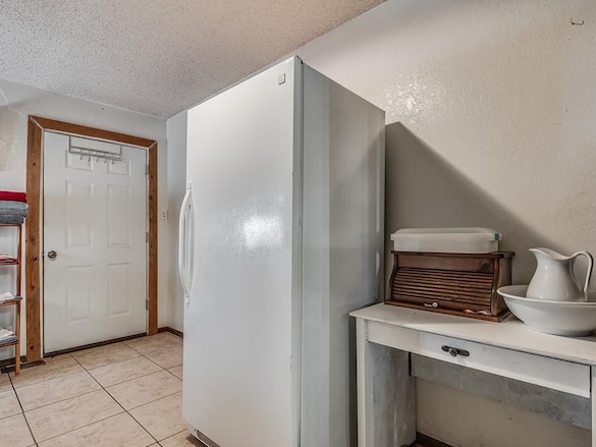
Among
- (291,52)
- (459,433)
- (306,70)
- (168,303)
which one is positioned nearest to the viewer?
(306,70)

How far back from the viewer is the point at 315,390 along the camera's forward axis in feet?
4.56

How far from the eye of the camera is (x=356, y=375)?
1.62 m

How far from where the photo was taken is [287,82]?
1370 millimetres

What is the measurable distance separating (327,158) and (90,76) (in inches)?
101

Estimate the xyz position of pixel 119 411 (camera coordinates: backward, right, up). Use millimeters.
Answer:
(-2135, -1152, -1218)

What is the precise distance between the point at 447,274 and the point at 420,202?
1.56 ft

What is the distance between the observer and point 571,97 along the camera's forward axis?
1.41 meters

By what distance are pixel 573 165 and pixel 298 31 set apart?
5.87ft

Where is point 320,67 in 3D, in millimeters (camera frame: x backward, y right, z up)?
(-2377, 155, 1087)

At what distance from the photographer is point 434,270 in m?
1.58

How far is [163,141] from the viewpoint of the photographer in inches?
156

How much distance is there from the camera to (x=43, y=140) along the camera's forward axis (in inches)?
123

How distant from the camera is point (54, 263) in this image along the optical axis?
3.15m

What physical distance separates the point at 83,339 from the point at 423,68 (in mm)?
3748

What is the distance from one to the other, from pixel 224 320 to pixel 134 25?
1.97m

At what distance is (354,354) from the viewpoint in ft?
5.30

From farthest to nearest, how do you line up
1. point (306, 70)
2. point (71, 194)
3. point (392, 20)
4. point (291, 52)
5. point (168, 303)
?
point (168, 303) → point (71, 194) → point (291, 52) → point (392, 20) → point (306, 70)

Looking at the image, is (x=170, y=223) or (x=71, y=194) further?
(x=170, y=223)

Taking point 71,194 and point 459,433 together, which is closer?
point 459,433

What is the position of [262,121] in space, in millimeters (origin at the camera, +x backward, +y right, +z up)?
(-1465, -155, 440)

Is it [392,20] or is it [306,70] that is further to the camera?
[392,20]

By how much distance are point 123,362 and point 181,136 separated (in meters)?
2.36
